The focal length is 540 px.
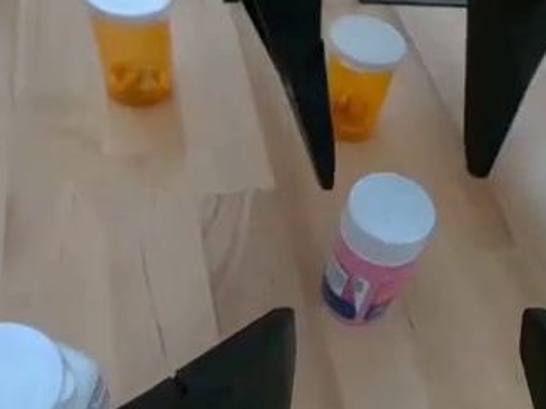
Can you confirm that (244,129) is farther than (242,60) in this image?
No

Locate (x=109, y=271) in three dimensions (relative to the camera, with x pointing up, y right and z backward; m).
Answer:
(-0.033, -0.078, -0.279)

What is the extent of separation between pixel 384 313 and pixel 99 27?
8.39 inches

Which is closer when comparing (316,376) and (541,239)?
(316,376)

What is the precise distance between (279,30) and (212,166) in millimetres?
166

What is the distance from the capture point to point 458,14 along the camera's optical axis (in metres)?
0.462

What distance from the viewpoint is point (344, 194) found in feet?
1.061

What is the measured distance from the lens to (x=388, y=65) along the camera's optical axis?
301 millimetres

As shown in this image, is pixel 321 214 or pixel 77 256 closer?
pixel 77 256

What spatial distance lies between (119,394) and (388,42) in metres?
0.229

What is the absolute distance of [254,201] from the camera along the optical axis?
31.4 centimetres

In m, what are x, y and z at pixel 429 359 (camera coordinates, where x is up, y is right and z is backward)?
(-0.079, 0.080, -0.263)

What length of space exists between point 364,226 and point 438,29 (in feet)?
0.967

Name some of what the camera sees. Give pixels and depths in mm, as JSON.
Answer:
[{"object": "white bottle", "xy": [0, 383], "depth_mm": 157}, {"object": "white cap", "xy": [376, 249], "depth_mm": 217}]

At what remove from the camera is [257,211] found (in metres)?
0.309

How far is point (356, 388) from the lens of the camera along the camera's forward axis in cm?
25.1

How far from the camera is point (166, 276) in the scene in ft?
0.917

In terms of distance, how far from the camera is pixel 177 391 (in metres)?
0.071
